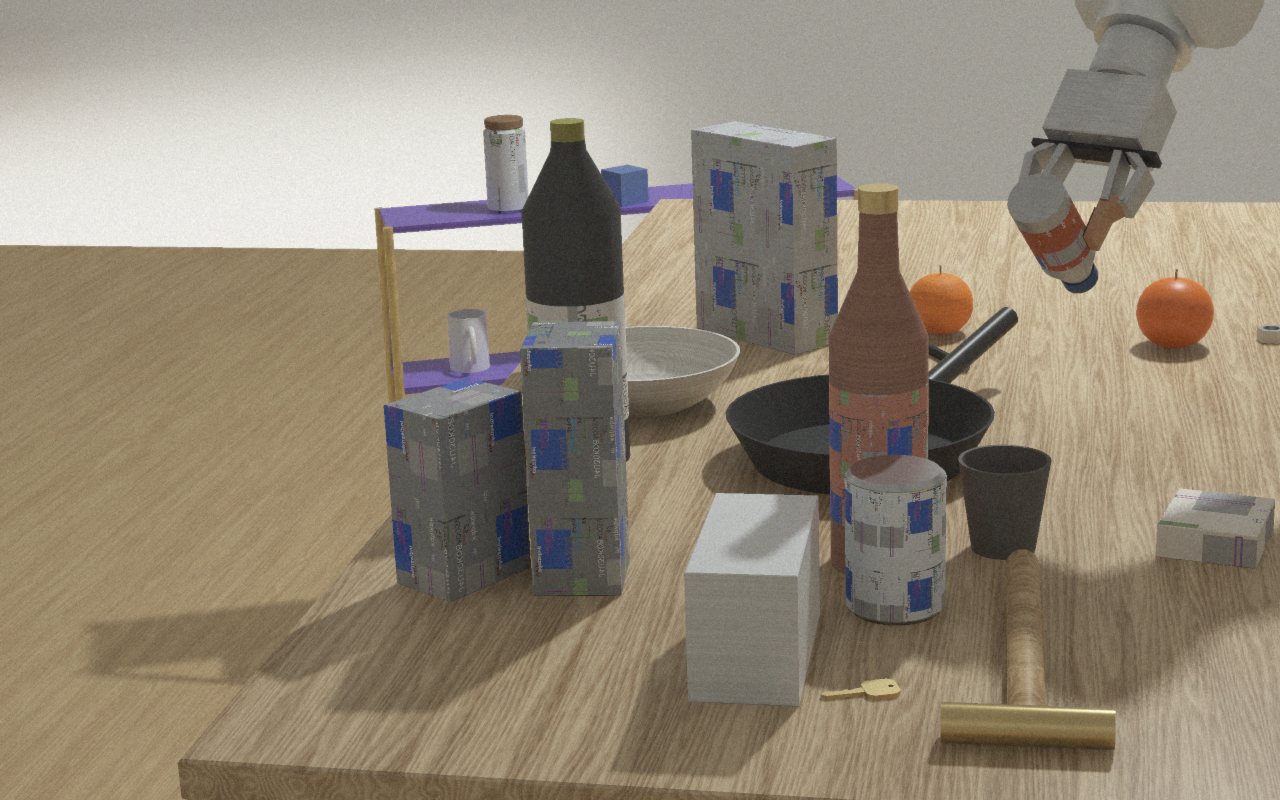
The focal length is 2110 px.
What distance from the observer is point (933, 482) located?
1.527 meters

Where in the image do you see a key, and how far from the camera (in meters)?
(869, 690), 1.441 meters

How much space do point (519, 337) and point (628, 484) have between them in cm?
383.4

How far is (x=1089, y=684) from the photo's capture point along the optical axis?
4.744ft

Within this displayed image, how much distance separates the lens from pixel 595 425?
1583 mm

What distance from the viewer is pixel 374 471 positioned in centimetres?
467.5

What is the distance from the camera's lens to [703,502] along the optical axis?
5.953 feet

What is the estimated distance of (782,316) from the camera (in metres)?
2.232

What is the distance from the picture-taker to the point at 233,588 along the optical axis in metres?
4.053

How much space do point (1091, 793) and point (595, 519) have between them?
463 millimetres

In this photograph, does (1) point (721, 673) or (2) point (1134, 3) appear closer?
(1) point (721, 673)

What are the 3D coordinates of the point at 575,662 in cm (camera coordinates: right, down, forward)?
(-4.6, 18.8, 151.0)

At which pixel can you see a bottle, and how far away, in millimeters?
(875, 359), 1583 millimeters

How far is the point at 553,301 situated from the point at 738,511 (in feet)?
1.314

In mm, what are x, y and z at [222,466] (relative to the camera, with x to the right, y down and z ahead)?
(-938, 149, 4745)

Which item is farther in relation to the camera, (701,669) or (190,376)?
(190,376)

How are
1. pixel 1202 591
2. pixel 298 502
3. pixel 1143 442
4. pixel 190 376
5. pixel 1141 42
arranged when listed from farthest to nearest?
1. pixel 190 376
2. pixel 298 502
3. pixel 1143 442
4. pixel 1141 42
5. pixel 1202 591

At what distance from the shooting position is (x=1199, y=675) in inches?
57.22

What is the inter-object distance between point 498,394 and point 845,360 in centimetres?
26.9
